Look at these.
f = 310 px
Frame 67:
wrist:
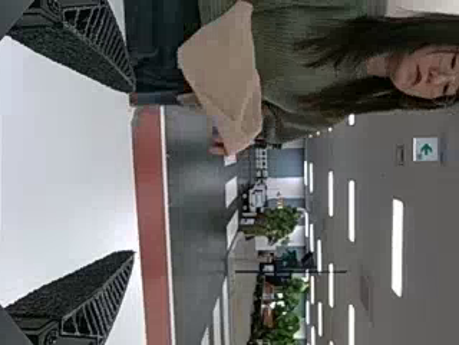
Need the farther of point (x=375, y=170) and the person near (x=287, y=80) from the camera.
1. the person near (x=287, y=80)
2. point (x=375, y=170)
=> 2
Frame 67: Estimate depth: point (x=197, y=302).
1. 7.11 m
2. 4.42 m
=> 2
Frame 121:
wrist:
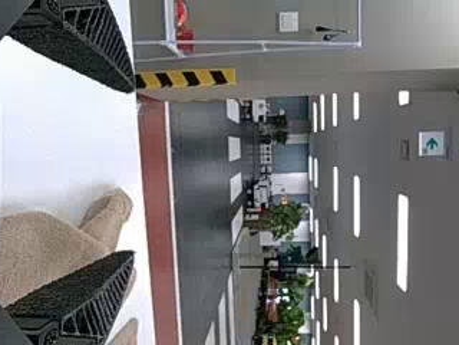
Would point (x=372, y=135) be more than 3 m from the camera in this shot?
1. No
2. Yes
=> 2
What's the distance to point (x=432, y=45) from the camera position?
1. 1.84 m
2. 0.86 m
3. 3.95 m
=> 1
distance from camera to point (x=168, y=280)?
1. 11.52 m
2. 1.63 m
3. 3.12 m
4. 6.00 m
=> 3
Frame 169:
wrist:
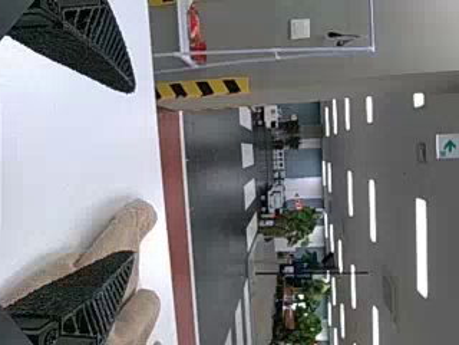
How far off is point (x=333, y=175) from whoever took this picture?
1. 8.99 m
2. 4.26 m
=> 1
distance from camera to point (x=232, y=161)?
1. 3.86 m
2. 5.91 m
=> 2
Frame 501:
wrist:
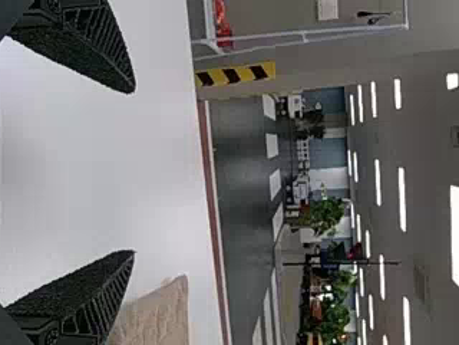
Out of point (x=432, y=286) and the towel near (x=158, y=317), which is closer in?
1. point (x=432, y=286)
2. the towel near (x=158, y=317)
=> 2
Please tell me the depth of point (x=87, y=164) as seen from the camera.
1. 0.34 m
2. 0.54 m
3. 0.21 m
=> 1
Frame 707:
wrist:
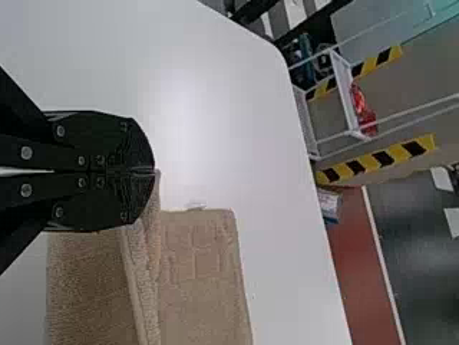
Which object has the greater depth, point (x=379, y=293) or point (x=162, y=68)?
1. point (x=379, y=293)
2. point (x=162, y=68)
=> 1
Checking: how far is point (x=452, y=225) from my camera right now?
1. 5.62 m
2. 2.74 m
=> 1
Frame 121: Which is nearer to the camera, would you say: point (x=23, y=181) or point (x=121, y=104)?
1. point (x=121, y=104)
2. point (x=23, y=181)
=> 2
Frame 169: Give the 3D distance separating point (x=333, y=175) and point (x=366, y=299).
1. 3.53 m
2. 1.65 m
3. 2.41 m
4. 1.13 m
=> 1
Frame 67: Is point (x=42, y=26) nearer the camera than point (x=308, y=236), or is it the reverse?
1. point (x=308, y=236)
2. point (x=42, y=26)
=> 2
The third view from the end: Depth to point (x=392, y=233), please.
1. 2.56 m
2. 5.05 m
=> 2
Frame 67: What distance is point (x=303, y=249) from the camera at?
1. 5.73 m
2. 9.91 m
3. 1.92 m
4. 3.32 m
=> 2
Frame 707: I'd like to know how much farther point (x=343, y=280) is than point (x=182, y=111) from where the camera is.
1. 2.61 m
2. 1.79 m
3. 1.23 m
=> 2
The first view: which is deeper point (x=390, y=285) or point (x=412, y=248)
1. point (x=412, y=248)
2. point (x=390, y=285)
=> 2
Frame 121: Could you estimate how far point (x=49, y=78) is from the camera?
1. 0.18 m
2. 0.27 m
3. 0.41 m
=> 3
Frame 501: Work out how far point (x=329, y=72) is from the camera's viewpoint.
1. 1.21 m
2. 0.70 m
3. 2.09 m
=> 3
